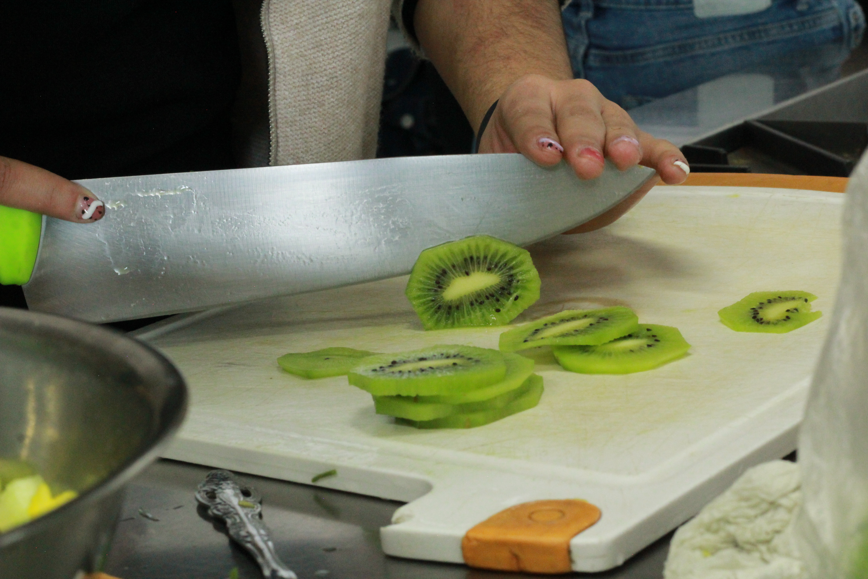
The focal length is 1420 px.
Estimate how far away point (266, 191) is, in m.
0.523
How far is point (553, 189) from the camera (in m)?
0.539
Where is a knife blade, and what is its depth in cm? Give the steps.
Position in the image: (297, 227)
Opposite edges: (36, 266), (653, 175)
Span in pixels = √((653 - 36)² + (266 - 175)²) = 624 px
Physical span ≈ 23.0 cm
Distance = focal length × physical span / span in pixels = 1420 × 23.0 / 624 = 52.3 cm
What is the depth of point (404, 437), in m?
0.429
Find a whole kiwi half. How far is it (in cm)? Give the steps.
Position in the image: (471, 284)
Opposite edges: (405, 292), (537, 275)
Span in pixels = √((537 - 405)² + (292 - 275)²) = 133 px
Physical span ≈ 4.9 cm
Distance = focal length × physical span / span in pixels = 1420 × 4.9 / 133 = 52.3 cm
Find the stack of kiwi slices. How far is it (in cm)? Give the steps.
Position in the image: (449, 385)
Opposite edges: (350, 382), (541, 387)
Span in pixels = √((541 - 350)² + (387 - 382)²) = 191 px
Physical span ≈ 5.8 cm
Distance = focal length × physical span / span in pixels = 1420 × 5.8 / 191 = 43.1 cm
